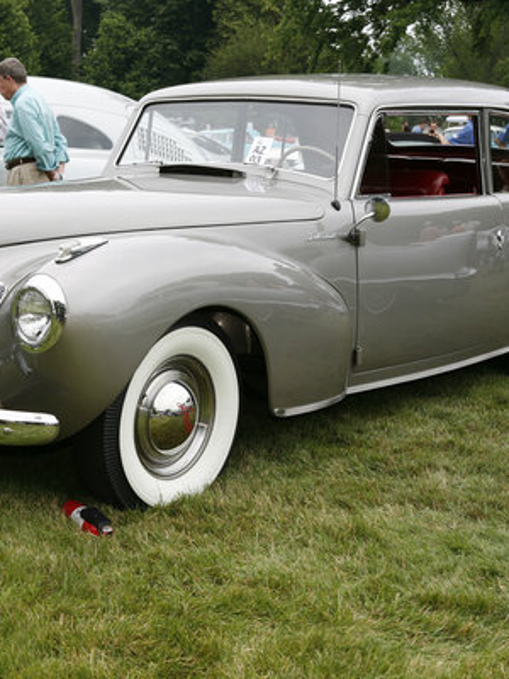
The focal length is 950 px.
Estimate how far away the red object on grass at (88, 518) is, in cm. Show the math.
Endpoints: (62, 509), (113, 528)
Real span: about 18.9 cm
Span in pixels = sqrt((113 - 62)^2 + (528 - 509)^2) = 54 px
Distance from the camera = focal length * real span / span in pixels = 950 * 18.9 / 54 = 332.5 cm
